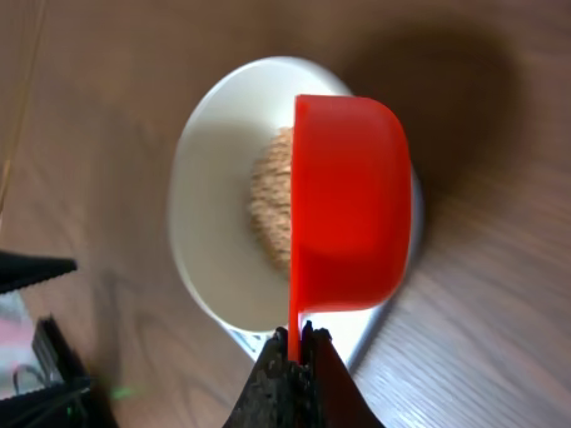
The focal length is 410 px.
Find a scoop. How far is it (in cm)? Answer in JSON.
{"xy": [349, 164], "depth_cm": 9.4}
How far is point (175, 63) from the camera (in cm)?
48.4
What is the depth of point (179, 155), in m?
0.30
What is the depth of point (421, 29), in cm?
29.0
